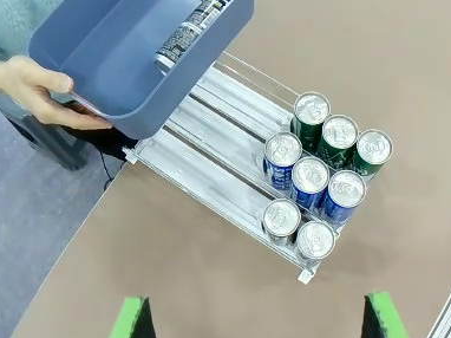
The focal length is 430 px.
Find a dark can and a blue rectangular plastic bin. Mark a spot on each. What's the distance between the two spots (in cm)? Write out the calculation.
Dark can: pixel (340, 129), depth ≈ 58.4 cm
Blue rectangular plastic bin: pixel (104, 34), depth ≈ 56.4 cm
Difference in the image plane ≈ 36.4 cm
Depth difference = 58.4 - 56.4 = 2.0 cm
Straight-line distance = √(difference in the image plane² + depth difference²) = √(36.4² + 2.0²) = 36.5 cm
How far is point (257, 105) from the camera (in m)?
0.75
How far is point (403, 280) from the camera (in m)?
0.66
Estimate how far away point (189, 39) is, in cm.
52.6
